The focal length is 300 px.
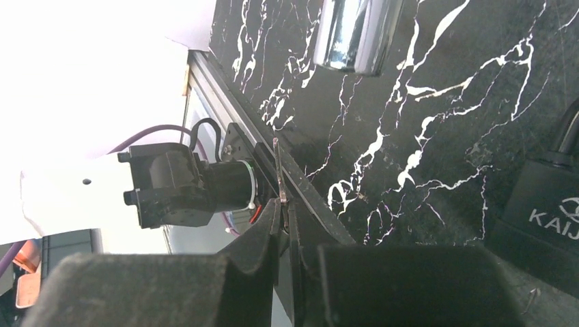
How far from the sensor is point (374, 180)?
231 mm

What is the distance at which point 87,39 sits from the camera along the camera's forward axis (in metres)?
0.464

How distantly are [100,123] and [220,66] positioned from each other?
28.0 centimetres

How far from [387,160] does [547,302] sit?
0.117m

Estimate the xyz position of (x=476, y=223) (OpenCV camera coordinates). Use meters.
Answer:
(0.109, 0.033, 0.171)

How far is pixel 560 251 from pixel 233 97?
1.281 feet

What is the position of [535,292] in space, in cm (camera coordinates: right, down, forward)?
(12.6, 6.5, 15.0)

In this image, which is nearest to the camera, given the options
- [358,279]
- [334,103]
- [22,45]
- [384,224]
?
[358,279]

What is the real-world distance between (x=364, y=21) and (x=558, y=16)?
11.8 centimetres

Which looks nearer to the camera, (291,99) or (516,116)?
(516,116)

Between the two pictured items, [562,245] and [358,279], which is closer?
[358,279]

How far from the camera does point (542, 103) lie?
14.3cm

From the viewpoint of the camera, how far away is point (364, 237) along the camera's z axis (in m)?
0.243

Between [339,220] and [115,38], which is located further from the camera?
[115,38]

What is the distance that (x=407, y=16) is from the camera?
19.8 centimetres

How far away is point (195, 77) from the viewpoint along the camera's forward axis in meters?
0.567

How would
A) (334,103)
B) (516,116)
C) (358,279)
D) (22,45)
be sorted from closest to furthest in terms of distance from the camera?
(358,279) < (516,116) < (334,103) < (22,45)

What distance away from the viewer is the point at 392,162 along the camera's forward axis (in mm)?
216

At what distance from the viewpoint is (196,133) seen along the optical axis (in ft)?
1.330

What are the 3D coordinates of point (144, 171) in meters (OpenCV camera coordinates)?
(-0.144, 0.005, 0.291)

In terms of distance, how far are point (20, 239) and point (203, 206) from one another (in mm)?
154

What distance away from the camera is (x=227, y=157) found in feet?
1.460

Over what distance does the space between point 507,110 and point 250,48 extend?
306mm
